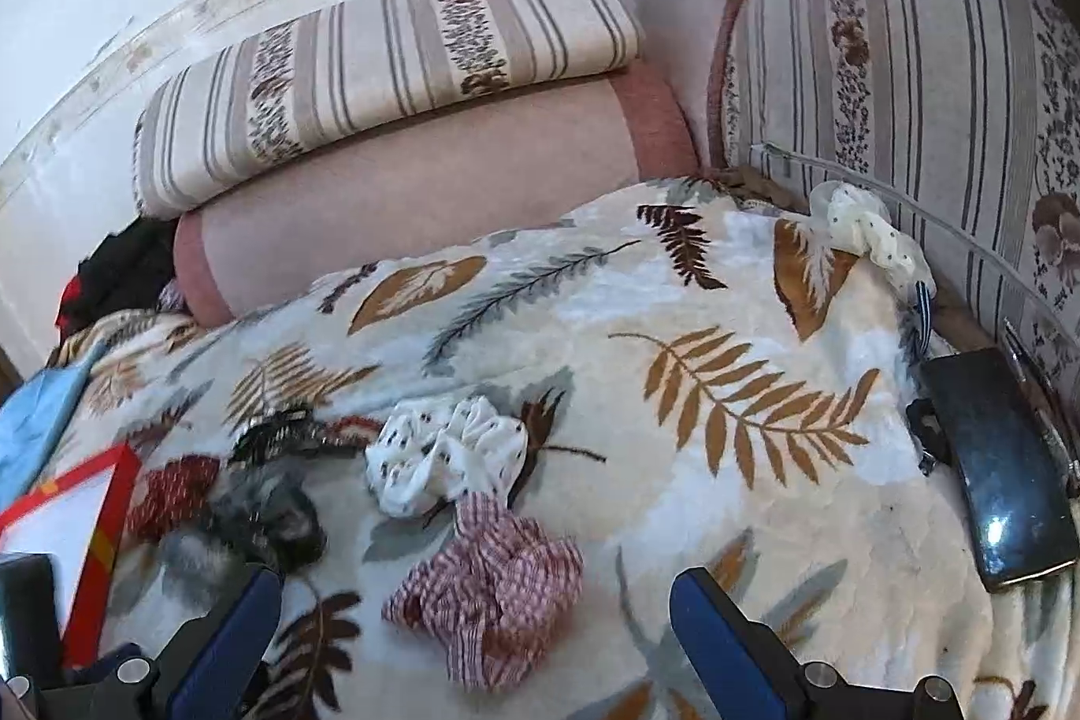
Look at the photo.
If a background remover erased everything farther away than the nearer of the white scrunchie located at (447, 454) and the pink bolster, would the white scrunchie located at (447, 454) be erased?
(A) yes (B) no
B
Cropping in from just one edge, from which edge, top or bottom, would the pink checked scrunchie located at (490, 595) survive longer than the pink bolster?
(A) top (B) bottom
A
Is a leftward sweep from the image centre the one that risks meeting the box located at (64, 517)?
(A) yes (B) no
A
